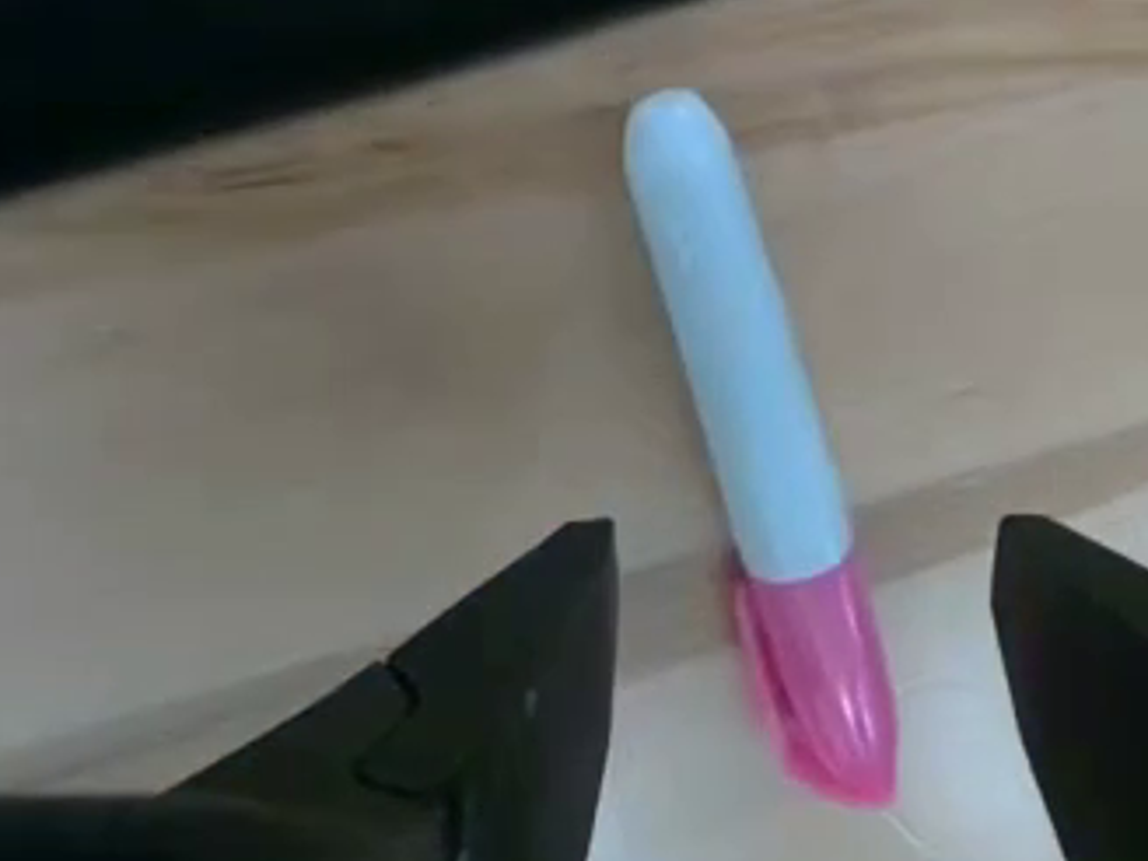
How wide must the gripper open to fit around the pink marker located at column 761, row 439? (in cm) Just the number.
1.3
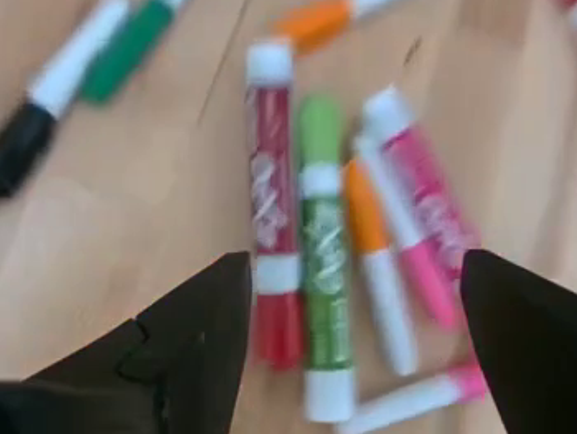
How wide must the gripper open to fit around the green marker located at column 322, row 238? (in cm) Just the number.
1.7
